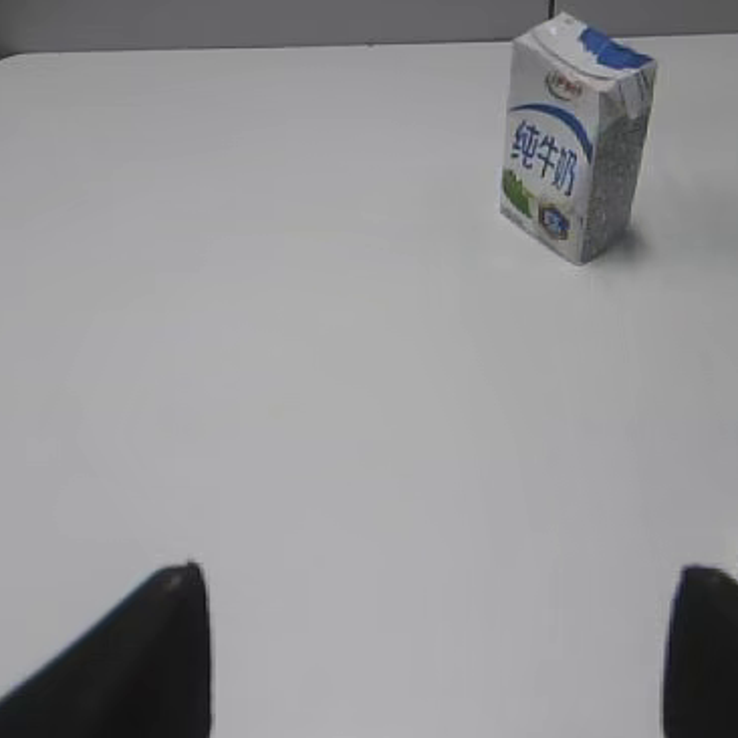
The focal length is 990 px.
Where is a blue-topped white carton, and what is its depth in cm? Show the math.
Location: (581, 93)
Edges: (562, 255), (587, 27)
Apparent size = sqrt((587 - 562)**2 + (255 - 27)**2) = 229 px
Physical size ~ 11.2 cm
Depth = focal length * physical size / apparent size = 990 * 11.2 / 229 = 48.4 cm
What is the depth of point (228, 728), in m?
0.35
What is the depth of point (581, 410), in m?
0.45
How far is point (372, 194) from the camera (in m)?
0.56
